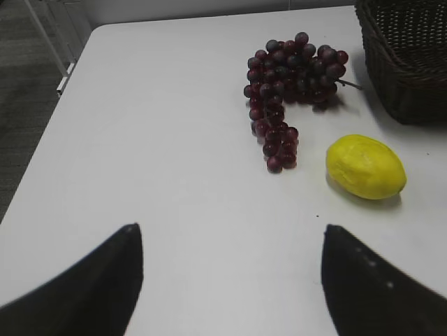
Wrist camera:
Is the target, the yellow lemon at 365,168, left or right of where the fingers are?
right

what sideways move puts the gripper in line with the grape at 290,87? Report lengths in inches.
right: 3.3in

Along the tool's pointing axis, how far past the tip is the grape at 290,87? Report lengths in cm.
37.6cm

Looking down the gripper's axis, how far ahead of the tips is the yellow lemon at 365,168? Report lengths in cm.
22.6cm

